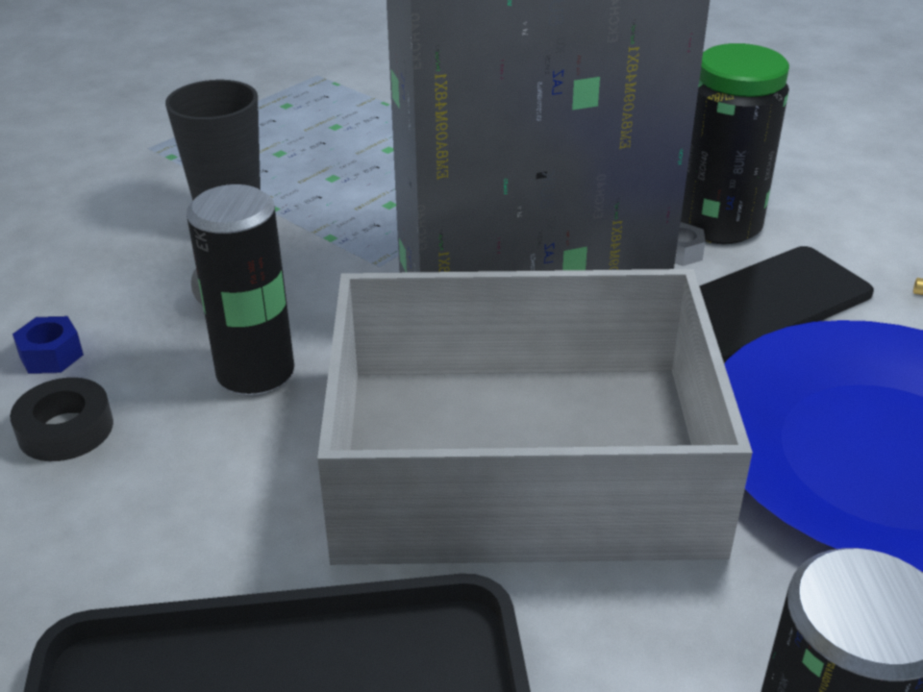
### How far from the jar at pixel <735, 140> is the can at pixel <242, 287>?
0.381 m.

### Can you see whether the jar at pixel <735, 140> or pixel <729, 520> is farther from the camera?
The jar at pixel <735, 140>.

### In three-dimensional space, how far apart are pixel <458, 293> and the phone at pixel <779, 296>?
0.255 m.

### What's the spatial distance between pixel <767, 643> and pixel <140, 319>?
0.486 m.

